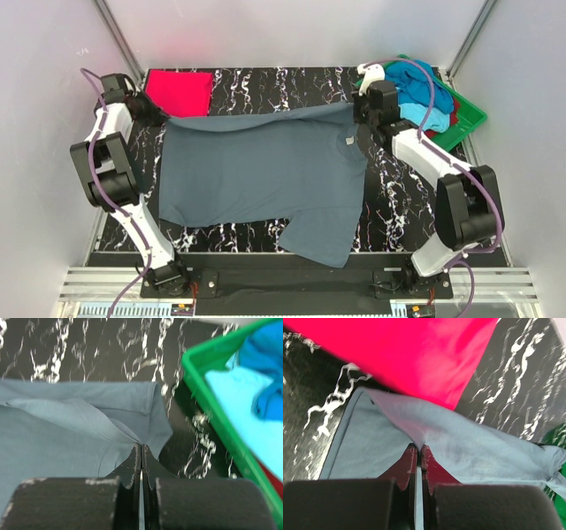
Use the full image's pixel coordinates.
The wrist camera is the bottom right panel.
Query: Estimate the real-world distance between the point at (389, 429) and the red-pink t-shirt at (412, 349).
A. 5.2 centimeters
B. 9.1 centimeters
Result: B. 9.1 centimeters
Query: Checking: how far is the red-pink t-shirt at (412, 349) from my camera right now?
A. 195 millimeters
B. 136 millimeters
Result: A. 195 millimeters
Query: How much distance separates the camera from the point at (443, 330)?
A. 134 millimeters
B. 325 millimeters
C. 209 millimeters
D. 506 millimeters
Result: C. 209 millimeters
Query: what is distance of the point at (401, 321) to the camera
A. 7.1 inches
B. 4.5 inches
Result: A. 7.1 inches
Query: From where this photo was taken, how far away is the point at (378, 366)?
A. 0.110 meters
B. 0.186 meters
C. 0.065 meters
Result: B. 0.186 meters
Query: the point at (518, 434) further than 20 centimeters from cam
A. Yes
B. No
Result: A. Yes
